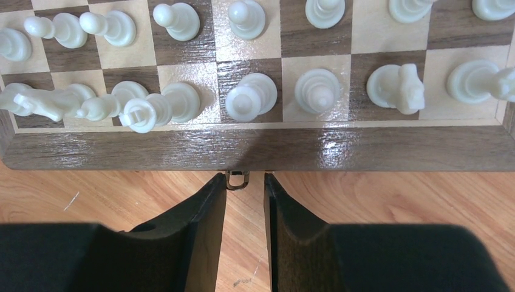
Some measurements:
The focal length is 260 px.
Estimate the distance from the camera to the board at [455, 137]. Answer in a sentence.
Along the camera's viewing axis, the board at [455, 137] is 11.5cm out.
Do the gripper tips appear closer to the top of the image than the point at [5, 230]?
Yes.
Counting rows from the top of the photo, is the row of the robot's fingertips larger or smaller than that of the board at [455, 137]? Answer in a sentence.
The row number is larger for the robot's fingertips.
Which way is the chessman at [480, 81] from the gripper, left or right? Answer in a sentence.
To center on the chessman at [480, 81], the arm must translate right.
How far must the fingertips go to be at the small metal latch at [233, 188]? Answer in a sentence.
Measured from the fingertips, the small metal latch at [233, 188] is 1.4cm away.
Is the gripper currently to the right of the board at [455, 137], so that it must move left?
no
